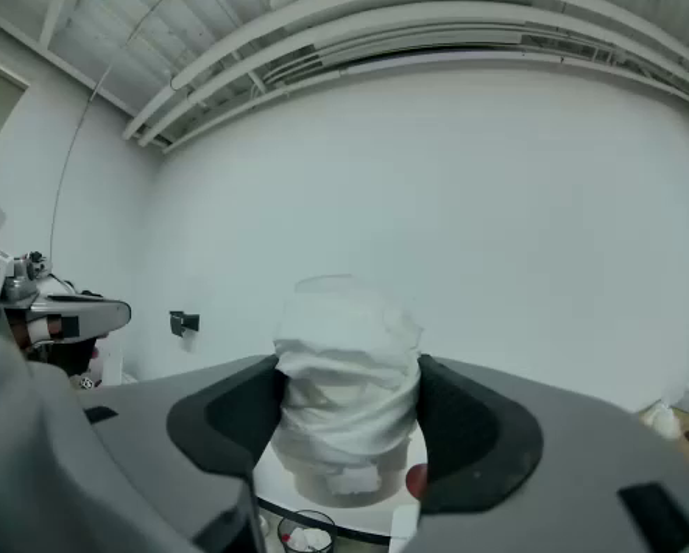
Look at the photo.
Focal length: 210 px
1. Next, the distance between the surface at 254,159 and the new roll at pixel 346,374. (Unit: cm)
136.2 centimeters
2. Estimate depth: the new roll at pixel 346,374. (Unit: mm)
77 millimeters
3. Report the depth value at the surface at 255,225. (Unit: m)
1.002 meters
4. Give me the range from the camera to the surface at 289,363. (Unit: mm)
83 millimeters
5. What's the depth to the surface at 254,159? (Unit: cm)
109.3 centimeters
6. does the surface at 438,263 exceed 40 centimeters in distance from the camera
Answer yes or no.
yes
